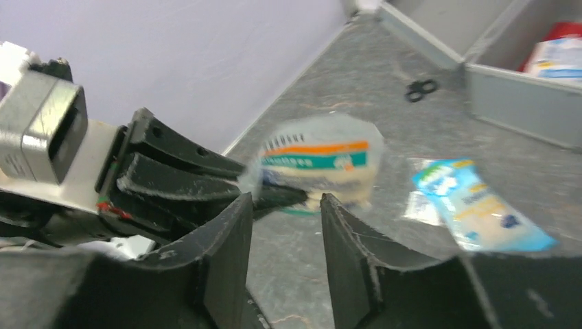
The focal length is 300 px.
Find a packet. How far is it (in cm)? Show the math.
Location: (490, 227)
Edge pixels: (455, 240), (498, 196)
Apparent size = sqrt((498 - 455)^2 + (240 - 196)^2) = 62 px
True size: about 8.4 cm
Distance from the camera = focal length * true size / apparent size = 300 * 8.4 / 62 = 40.6 cm
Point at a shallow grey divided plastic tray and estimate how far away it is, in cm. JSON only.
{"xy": [478, 33], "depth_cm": 46.8}
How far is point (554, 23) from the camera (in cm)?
51.0
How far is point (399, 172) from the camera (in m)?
0.517
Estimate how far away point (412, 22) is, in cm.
44.2
